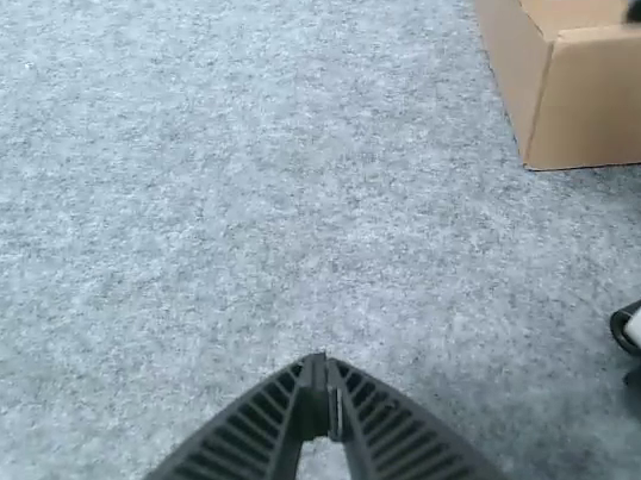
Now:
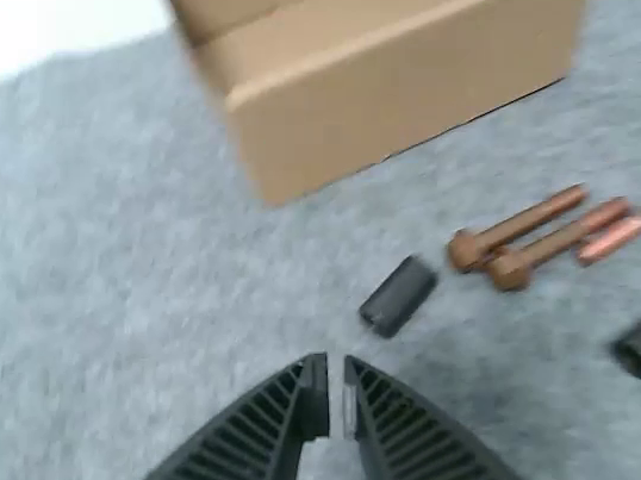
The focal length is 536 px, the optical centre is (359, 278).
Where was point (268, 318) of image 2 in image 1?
[500, 282]
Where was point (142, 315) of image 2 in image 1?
[368, 230]
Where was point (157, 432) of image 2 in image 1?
[359, 351]
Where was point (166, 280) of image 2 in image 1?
[399, 204]
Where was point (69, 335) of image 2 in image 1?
[293, 223]
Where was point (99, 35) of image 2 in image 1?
out of view
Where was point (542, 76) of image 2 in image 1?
out of view
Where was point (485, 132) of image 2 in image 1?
out of view
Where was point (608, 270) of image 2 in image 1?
out of view
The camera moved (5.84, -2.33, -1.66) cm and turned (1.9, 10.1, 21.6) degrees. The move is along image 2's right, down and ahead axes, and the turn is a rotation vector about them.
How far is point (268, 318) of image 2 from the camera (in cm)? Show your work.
Match in image 1: (500, 282)
Lens distortion: small
Corrected for the turn = (500, 282) rotated by (-1.9, -10.1, -21.6) degrees = (400, 266)
Shift in x = 400 - 268 = 132 px
Pixels from centre = 400 - 359 = 41 px
Depth = (focal length * move right - pixels from centre * move ahead) / shift = (536 * 5.84 - 41 * (-1.66)) / 132 = (3130.24 - (-68.06)) / 132 = 3198.3 / 132 = 24.2 cm
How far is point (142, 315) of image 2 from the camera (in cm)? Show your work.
Match in image 1: (368, 230)
Lens distortion: small
Corrected for the turn = (368, 230) rotated by (-1.9, -10.1, -21.6) degrees = (260, 265)
Shift in x = 260 - 142 = 118 px
Pixels from centre = 260 - 359 = -99 px
Depth = (focal length * move right - pixels from centre * move ahead) / shift = (536 * 5.84 - (-99) * (-1.66)) / 118 = (3130.24 - 164.34) / 118 = 2965.9 / 118 = 25.1 cm
